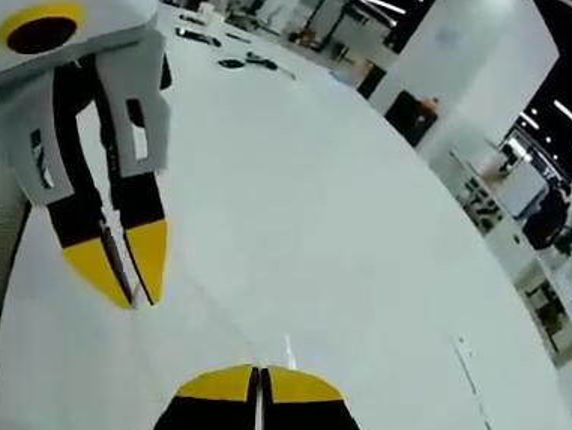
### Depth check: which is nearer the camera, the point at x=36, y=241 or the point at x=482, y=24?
The point at x=36, y=241.

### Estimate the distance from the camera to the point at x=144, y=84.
12.1 cm.

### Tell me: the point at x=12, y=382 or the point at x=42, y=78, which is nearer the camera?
The point at x=42, y=78.

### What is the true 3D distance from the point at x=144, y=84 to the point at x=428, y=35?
315.3 cm.

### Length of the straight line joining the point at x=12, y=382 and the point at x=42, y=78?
19.6 cm.

